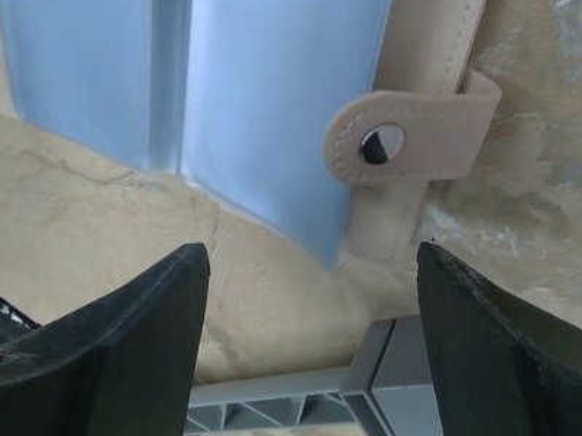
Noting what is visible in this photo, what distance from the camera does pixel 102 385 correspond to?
8.0 cm

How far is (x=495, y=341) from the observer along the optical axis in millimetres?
85

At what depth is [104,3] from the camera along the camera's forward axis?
156 millimetres

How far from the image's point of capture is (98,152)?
20.6cm

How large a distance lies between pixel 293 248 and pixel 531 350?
0.118m

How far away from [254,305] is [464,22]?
0.125m

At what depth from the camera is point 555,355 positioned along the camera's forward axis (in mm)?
75

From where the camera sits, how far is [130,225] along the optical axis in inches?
8.60

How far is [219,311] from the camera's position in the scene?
0.733 ft

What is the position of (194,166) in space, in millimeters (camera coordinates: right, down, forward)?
(-29, -16, 175)

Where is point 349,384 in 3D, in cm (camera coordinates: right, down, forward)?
(1.7, 4.9, 17.2)

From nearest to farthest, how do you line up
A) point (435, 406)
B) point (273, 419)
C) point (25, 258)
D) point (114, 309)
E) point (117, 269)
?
point (114, 309)
point (435, 406)
point (273, 419)
point (117, 269)
point (25, 258)

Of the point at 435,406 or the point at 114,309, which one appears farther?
the point at 435,406

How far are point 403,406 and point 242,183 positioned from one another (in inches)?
3.04

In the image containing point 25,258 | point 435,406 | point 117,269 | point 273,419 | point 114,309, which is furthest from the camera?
point 25,258

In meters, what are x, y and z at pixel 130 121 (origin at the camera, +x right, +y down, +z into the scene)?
(-0.048, -0.029, 0.174)

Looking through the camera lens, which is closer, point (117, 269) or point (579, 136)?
point (579, 136)

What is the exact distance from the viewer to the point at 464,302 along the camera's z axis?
102 mm

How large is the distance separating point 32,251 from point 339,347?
14.1cm

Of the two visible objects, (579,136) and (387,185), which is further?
(387,185)

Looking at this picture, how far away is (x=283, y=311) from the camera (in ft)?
0.685

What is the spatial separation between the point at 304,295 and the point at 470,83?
95 mm
